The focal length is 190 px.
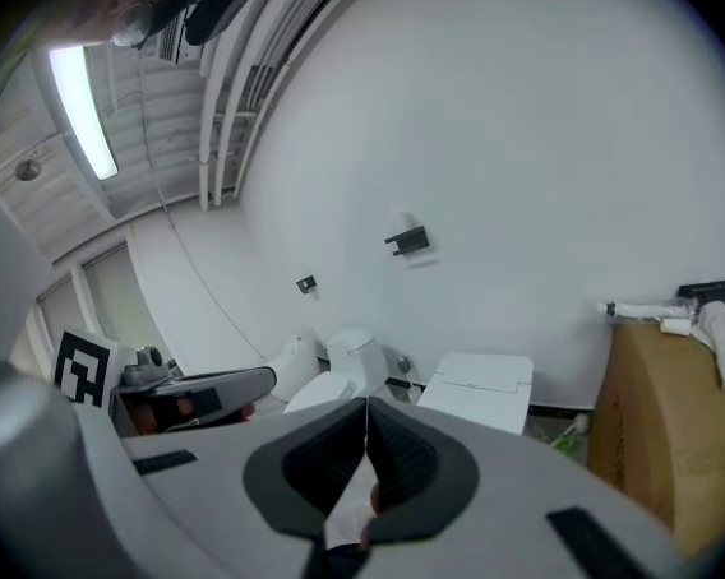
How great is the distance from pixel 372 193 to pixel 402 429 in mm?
945

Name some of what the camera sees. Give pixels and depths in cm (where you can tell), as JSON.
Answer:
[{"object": "box", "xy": [682, 418]}, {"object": "toilet", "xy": [479, 388], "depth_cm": 53.9}]

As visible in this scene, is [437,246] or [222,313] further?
[222,313]

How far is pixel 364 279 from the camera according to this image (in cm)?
115.1

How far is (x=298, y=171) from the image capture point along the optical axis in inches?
45.09

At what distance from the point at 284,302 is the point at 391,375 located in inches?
63.63

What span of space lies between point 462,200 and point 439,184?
10.7cm

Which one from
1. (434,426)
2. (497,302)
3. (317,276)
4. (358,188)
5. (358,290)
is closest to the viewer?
(434,426)

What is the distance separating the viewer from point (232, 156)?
1.775 metres

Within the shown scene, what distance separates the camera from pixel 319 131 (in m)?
0.892

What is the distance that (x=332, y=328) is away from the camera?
5.572 ft

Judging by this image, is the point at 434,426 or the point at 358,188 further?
the point at 358,188

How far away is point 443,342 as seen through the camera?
93.8 centimetres

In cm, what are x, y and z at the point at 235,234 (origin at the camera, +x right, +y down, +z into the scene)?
(-178.6, -80.5, 240.8)

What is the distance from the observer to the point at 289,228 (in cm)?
150.8

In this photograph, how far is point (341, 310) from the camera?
1.460 m

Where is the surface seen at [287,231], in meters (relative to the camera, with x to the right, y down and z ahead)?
(-0.622, -0.491, 1.531)

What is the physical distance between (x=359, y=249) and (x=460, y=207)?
1.905 feet
